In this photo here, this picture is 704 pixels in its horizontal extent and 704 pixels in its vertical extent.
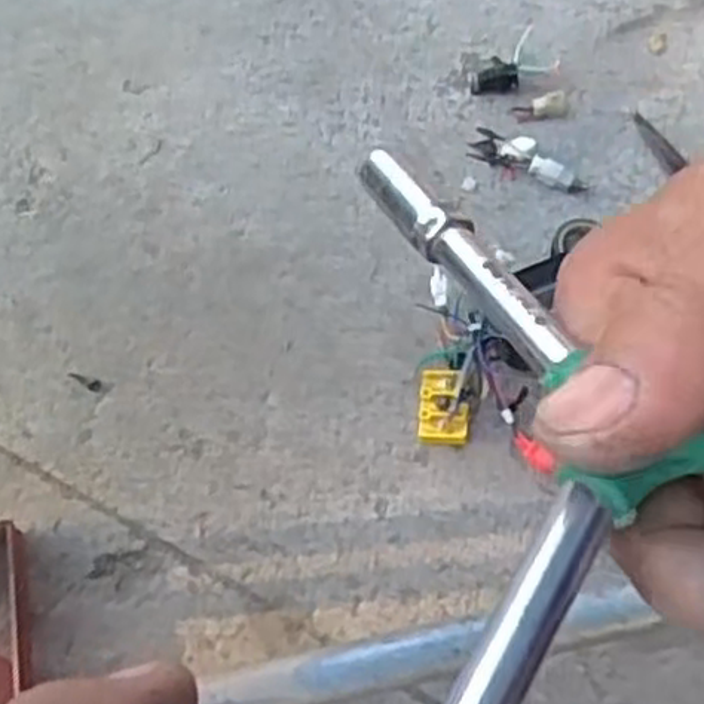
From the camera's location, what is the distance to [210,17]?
929mm

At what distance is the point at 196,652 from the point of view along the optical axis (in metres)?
0.697

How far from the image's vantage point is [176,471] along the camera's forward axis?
745mm

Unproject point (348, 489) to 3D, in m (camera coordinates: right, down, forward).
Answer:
(-0.004, 0.099, 0.739)

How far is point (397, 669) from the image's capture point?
0.648 metres

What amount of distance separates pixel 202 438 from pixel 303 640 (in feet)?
0.530

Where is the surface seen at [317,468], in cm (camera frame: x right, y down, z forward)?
(-2.7, 8.4, 74.4)

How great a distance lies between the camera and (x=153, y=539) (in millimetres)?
725

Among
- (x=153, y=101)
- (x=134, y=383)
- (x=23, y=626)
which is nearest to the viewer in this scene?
(x=23, y=626)

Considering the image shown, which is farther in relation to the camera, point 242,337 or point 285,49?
point 285,49

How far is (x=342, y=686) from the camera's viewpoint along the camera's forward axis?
64.4 cm

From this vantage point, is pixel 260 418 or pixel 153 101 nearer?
pixel 260 418

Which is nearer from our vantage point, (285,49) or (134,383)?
(134,383)

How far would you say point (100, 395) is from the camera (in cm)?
77.0

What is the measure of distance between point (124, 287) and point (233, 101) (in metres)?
0.213

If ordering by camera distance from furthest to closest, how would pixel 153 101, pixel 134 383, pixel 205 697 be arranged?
pixel 153 101 → pixel 134 383 → pixel 205 697

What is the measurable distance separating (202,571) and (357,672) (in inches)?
5.40

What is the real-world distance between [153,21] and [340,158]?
0.805 ft

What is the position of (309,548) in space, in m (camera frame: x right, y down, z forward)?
(-0.032, 0.138, 0.724)

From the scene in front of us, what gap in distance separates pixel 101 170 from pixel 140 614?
1.249 feet

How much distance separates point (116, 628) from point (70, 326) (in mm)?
239

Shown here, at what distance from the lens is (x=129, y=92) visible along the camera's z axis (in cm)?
89.0

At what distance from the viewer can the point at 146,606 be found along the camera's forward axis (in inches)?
27.93
